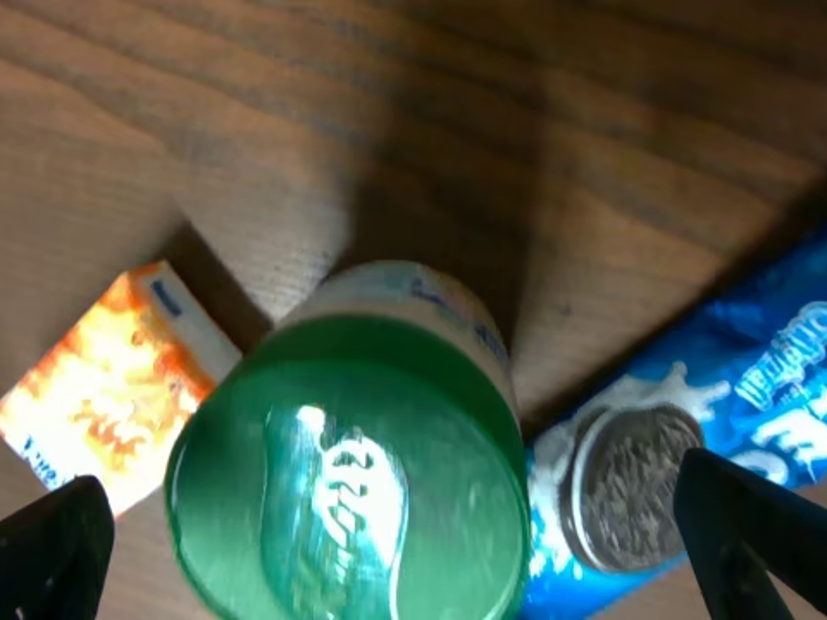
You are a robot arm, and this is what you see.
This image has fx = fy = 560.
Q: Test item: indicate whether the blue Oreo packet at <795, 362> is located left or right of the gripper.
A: right
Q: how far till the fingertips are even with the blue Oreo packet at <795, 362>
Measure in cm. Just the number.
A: 4.6
